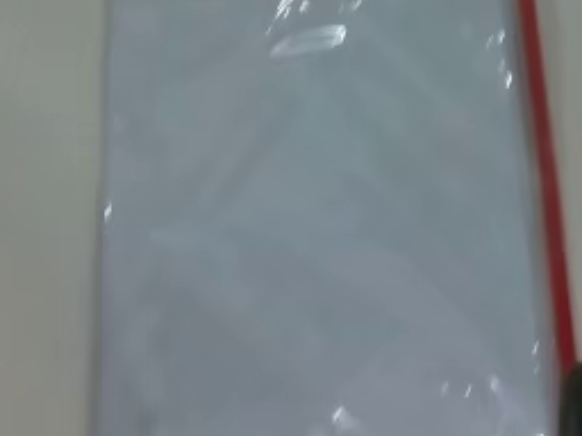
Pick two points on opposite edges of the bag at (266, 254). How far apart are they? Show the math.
Real size: about 23.3 cm
Edge pixels: (98, 254), (564, 254)
Size in the image = 564 - 98 = 466 px
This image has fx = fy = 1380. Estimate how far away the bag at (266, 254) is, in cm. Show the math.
Depth = focal length * real size / size in the image = 1380 * 23.3 / 466 = 69.0 cm
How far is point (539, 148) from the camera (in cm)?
70.7
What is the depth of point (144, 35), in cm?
75.0
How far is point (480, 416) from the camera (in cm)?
65.2
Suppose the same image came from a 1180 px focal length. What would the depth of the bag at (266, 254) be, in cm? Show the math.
Depth = focal length * real size / size in the image = 1180 * 23.3 / 466 = 59.0 cm
